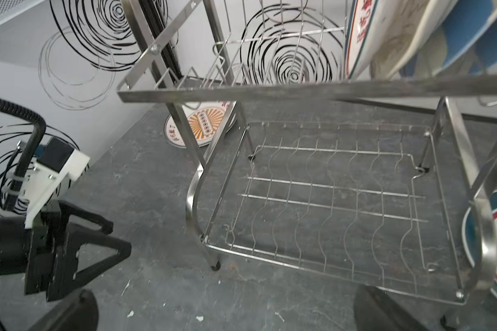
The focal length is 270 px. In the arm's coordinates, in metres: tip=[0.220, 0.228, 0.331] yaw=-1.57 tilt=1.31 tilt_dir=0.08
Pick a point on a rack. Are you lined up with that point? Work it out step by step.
Rack: pixel (331, 203)
Where the gripper would land if it went straight down: below the picture
Error right in the picture ~ 0.099 m
Error up in the picture ~ 0.244 m
Picture right, in the arm's axes = (cos(yaw), sin(yaw)) = (cos(-1.57), sin(-1.57)) = (0.001, -1.000)
Picture up, in the arm's axes = (-sin(yaw), cos(yaw)) = (1.000, 0.001)
Move = error right * picture right + error up * picture up = 0.099 * (0.001, -1.000) + 0.244 * (1.000, 0.001) = (0.244, -0.099) m
Target = tip + move = (0.220, 0.228) + (0.244, -0.099) = (0.464, 0.129) m
Length of the move = sqrt(0.244**2 + (-0.099)**2) = 0.263 m
Lined up (within 0.02 m)? 0.263 >= 0.02, so no
